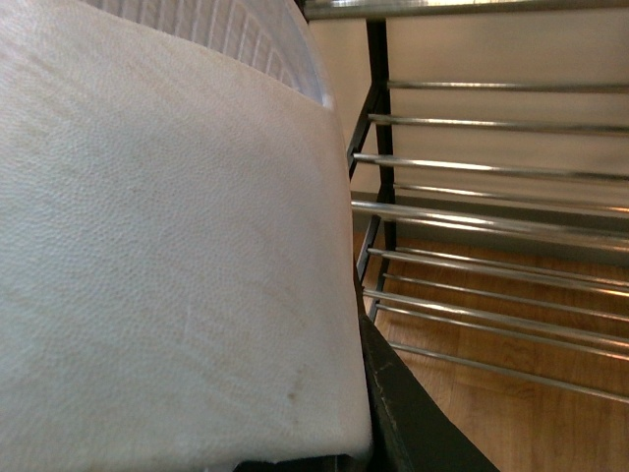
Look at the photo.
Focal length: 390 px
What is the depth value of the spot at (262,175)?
6.6cm from the camera.
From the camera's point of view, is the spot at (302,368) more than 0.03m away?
Yes.
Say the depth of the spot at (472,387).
The spot at (472,387) sits about 59.1cm away.
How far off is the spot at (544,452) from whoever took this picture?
I'd say 53.3cm.
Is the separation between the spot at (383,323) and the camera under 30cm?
No.
